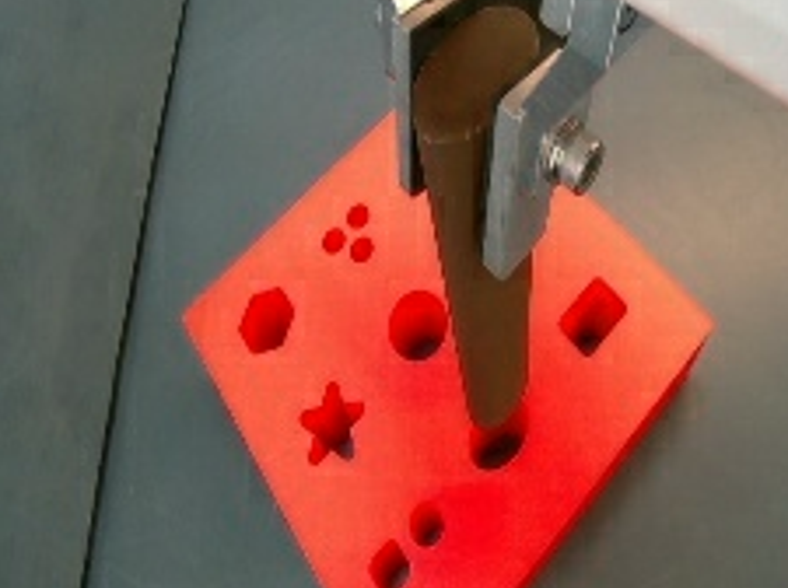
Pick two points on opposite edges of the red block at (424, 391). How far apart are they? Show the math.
Physical size ≈ 23.0 cm
Opposite edges: (267, 234), (564, 531)
Size in pixels = sqrt((564 - 267)^2 + (531 - 234)^2) = 420 px
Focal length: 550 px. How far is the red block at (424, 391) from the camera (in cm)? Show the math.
Depth = focal length * physical size / size in pixels = 550 * 23.0 / 420 = 30.1 cm
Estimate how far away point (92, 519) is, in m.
0.36
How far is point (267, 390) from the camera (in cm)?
32.2
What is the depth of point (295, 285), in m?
0.35
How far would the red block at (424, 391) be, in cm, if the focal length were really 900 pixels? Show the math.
Depth = focal length * physical size / size in pixels = 900 * 23.0 / 420 = 49.3 cm
